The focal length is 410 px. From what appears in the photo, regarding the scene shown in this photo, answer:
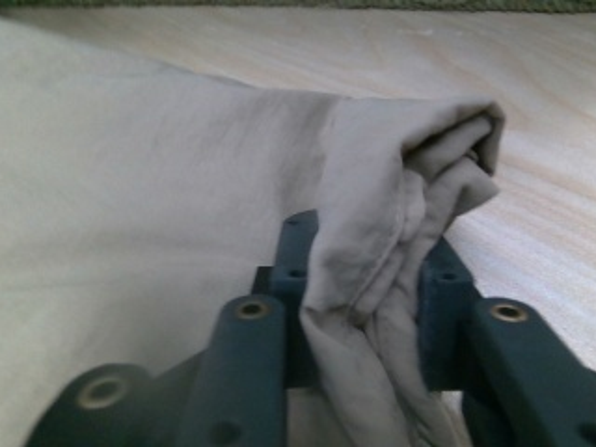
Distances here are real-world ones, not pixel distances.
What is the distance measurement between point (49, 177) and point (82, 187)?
0.058 ft

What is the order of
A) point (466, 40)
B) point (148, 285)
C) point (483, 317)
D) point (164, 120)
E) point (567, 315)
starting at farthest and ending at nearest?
point (164, 120) > point (466, 40) > point (148, 285) > point (567, 315) > point (483, 317)

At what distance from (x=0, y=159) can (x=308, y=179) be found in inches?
5.54

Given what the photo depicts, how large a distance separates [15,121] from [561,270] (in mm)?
223

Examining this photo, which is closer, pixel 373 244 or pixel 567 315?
pixel 373 244

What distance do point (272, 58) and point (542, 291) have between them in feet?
0.423

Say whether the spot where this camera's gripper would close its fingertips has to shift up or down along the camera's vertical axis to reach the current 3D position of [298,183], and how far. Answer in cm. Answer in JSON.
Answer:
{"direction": "up", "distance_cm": 2.2}

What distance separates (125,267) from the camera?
13.5 cm

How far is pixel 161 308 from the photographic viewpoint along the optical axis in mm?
120

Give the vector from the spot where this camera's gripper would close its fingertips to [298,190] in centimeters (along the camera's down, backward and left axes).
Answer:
(-1.9, -1.9, 1.4)

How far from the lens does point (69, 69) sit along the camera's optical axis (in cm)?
19.3

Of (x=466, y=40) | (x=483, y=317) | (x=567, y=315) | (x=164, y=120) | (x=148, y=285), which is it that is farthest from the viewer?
(x=164, y=120)

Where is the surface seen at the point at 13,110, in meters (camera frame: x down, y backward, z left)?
(-0.051, -0.190, 0.129)

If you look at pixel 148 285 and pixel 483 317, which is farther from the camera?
pixel 148 285

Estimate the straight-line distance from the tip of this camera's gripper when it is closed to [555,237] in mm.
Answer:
60

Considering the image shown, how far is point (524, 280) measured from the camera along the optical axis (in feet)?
0.359

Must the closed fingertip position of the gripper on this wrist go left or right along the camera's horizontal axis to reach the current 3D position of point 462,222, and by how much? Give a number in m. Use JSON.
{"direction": "right", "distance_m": 0.035}

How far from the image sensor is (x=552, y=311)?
105 mm

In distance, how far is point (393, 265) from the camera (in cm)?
8.5

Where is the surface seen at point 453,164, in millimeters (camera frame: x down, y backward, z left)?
(-14, -93, -37)

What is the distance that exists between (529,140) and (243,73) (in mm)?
110

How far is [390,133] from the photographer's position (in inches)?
3.58

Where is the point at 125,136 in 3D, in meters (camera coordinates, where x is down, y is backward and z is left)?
(-0.036, -0.173, 0.072)

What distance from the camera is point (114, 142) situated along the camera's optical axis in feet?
0.567

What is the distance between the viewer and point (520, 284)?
109mm

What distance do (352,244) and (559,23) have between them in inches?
5.11

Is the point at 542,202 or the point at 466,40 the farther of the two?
the point at 466,40
